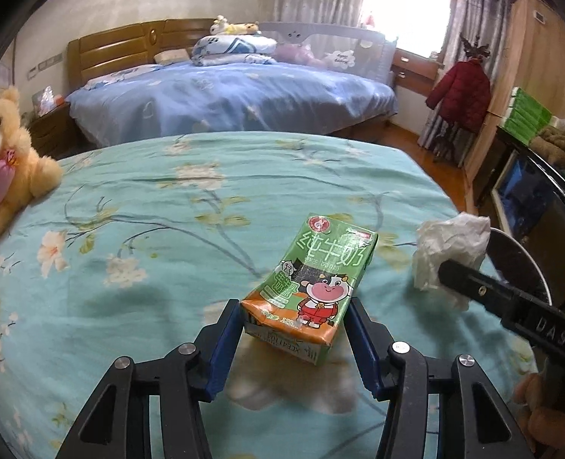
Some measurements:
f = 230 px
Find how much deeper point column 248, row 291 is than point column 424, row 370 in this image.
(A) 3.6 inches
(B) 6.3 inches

A

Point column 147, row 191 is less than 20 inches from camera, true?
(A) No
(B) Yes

B

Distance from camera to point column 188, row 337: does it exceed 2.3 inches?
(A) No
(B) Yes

B

